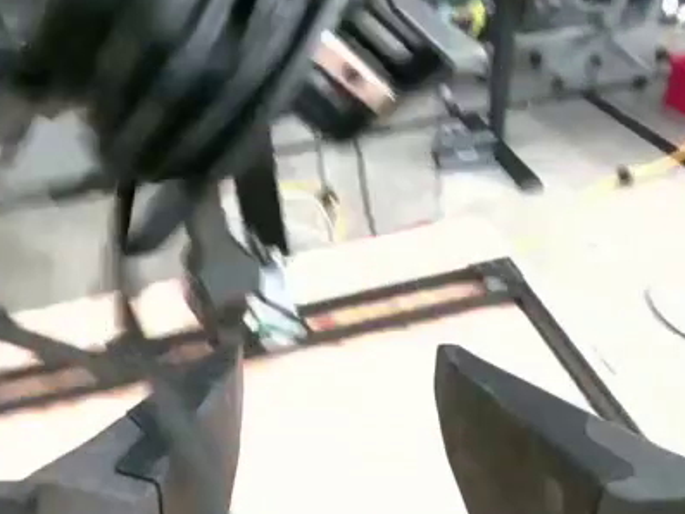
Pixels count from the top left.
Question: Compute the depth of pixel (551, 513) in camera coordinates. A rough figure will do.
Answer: roughly 7 cm

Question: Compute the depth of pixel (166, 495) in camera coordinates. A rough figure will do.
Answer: roughly 6 cm

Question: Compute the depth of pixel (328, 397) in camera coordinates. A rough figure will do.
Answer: roughly 64 cm

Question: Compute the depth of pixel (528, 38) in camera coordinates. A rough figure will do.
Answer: roughly 343 cm

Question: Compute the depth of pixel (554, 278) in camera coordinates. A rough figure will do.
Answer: roughly 193 cm

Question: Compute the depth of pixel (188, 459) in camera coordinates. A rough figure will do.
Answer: roughly 7 cm

